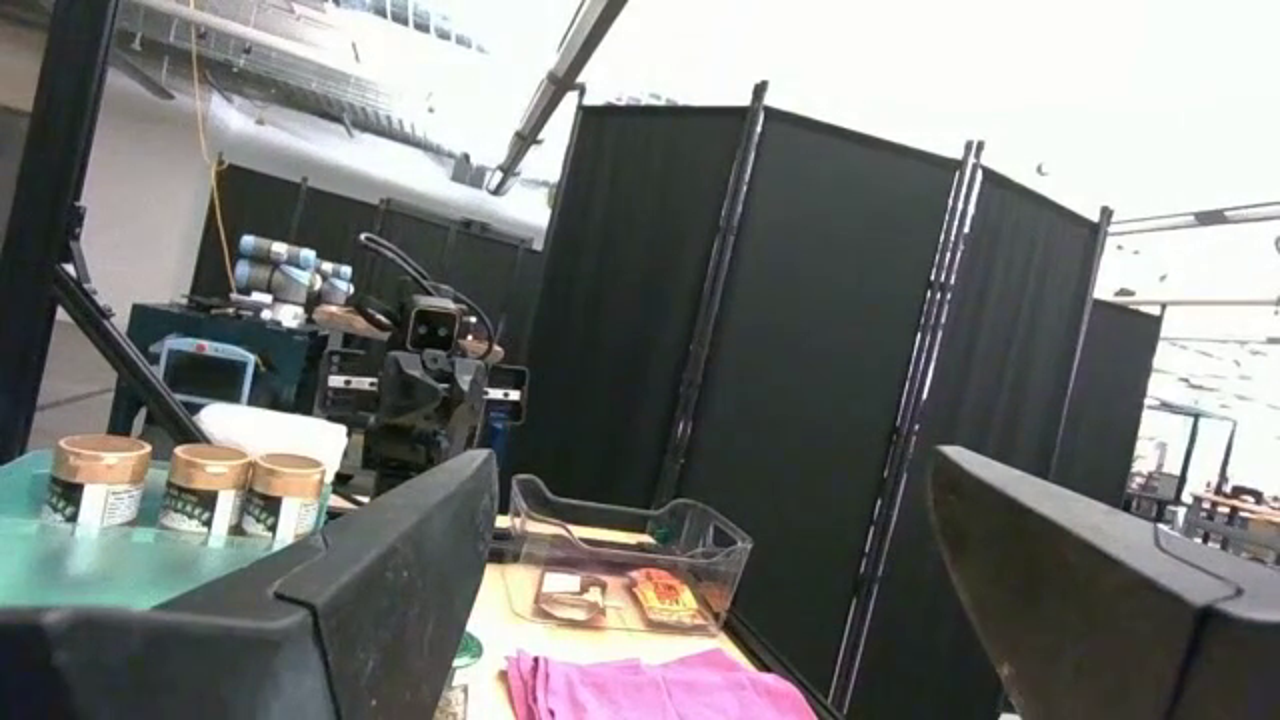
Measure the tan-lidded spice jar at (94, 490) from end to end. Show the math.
True span ≈ 7.2 cm
Opposite edges: (87, 527), (106, 434)
Apparent span = √((106 − 87)² + (527 − 434)²) = 95 px
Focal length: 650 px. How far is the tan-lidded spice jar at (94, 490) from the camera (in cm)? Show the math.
Distance from the camera = focal length × true span ÷ apparent span = 650 × 7.2 ÷ 95 = 49.3 cm
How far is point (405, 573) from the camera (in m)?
0.08
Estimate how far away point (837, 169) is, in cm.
152.3
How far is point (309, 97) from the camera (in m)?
4.59
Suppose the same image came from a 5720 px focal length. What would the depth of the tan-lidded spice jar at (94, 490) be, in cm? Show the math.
Distance from the camera = focal length × true span ÷ apparent span = 5720 × 7.2 ÷ 95 = 433.5 cm
